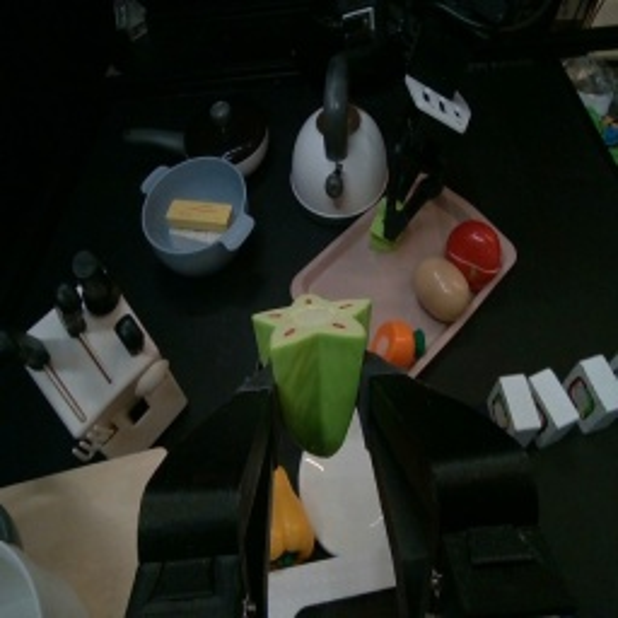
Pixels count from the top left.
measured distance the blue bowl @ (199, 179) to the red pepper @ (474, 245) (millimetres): 318
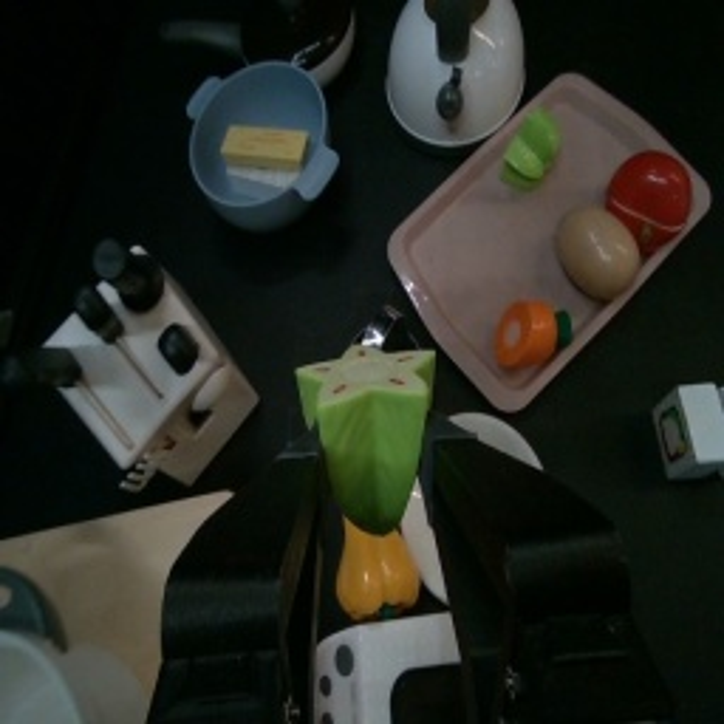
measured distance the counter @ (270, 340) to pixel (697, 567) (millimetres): 320
